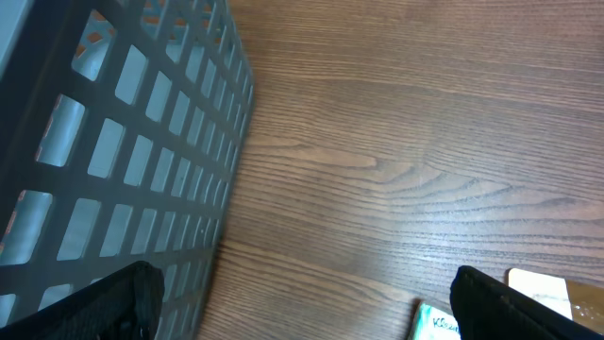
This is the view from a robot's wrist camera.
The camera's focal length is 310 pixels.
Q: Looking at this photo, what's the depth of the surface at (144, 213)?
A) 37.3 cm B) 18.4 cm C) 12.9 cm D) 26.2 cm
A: B
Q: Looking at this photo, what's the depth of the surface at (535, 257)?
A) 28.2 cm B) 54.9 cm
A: A
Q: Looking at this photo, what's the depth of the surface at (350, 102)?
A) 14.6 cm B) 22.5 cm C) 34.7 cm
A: C
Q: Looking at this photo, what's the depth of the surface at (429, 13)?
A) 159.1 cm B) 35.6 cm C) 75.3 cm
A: B
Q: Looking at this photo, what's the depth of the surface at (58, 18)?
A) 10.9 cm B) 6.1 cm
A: A
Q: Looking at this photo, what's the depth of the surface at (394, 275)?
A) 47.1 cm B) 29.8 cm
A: B
